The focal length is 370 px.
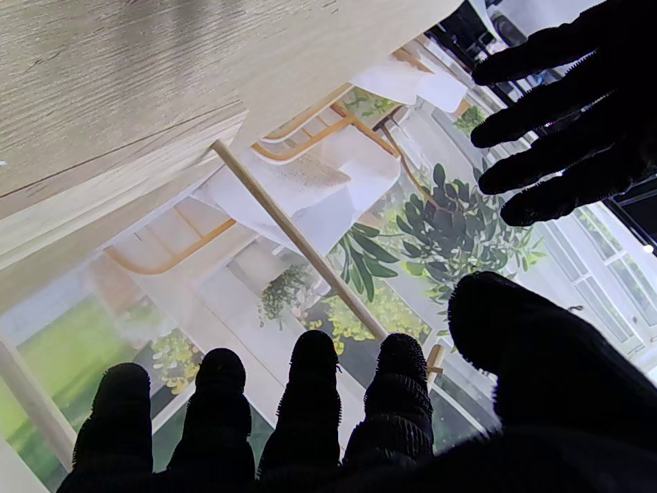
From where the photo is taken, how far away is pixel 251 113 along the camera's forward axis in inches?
18.50

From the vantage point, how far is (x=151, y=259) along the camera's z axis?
0.508m

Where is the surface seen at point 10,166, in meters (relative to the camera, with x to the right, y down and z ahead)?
(-0.204, -0.052, 0.224)

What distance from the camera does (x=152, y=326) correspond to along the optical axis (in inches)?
18.59

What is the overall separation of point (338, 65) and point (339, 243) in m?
0.280

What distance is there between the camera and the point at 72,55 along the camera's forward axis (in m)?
0.196

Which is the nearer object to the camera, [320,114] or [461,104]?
[320,114]

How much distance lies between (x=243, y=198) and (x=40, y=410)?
41.9 cm

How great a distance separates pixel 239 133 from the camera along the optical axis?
1.631 ft

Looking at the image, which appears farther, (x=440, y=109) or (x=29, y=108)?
(x=440, y=109)

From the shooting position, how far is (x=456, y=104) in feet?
2.689

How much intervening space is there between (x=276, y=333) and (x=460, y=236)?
427mm

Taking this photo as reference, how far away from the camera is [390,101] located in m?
0.753

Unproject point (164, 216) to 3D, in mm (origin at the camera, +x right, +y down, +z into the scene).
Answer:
(-244, -45, 540)

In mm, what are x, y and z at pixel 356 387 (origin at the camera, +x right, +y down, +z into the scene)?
(40, 204, 543)

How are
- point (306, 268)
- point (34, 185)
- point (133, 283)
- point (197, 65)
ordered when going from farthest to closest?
point (306, 268), point (133, 283), point (197, 65), point (34, 185)

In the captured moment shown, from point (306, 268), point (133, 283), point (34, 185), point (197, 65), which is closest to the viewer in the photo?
point (34, 185)

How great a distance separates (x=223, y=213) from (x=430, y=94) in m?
0.507

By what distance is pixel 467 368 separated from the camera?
2.174 ft

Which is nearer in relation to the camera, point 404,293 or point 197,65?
point 197,65

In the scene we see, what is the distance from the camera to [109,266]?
0.483 m

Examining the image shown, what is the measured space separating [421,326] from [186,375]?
1.267ft

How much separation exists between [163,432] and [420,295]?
45.7 centimetres
